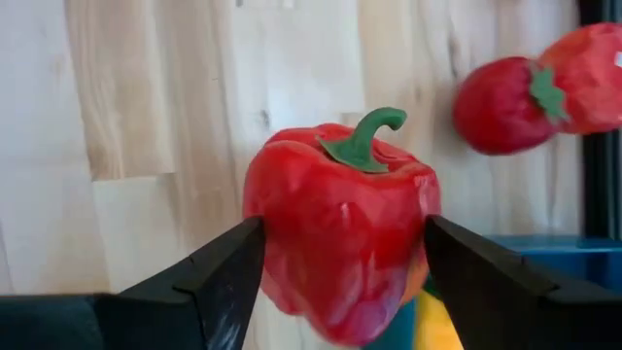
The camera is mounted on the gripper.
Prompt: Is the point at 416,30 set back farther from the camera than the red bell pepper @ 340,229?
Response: yep

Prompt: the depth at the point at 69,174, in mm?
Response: 172 mm

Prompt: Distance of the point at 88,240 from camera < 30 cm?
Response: yep

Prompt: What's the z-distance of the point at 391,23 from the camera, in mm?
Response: 230 mm

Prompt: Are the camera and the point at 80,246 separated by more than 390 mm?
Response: nope

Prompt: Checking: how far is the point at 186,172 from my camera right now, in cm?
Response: 19.1 cm

